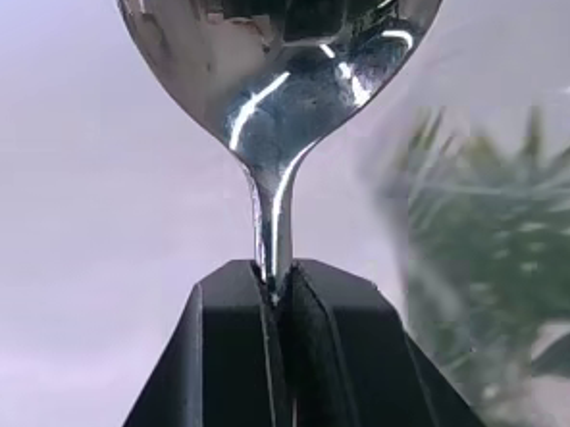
Work out whether the surface at (355, 404) or the surface at (366, 85) is the more distant one. Answer: The surface at (366, 85).
What is the distance between the camera and the surface at (255, 422)? Roughly is fine. Answer: Approx. 65mm.
Roughly how far is the surface at (274, 52) from the surface at (255, 422) in the actual scene? Roughly is fine. Answer: Approx. 57mm.
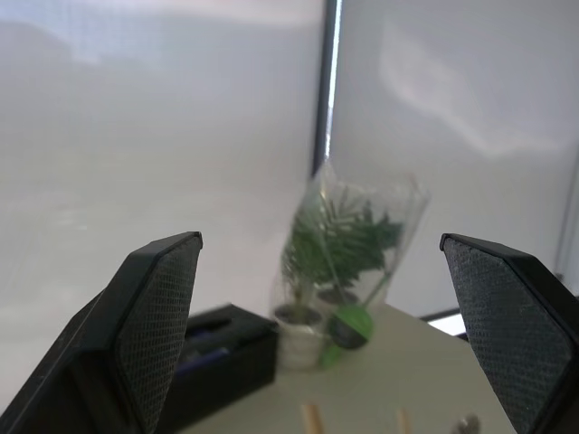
Work out whether the surface at (419, 194) or the surface at (487, 313) is the more distant one. Answer: The surface at (419, 194).
What is the distance between the camera and the surface at (111, 393)? Roughly is fine. Answer: Approx. 60mm.
Roughly how far is the bagged green plant near (344, 262) from the surface at (419, 194) in the actual scene? Roughly is fine. Answer: Approx. 148mm.
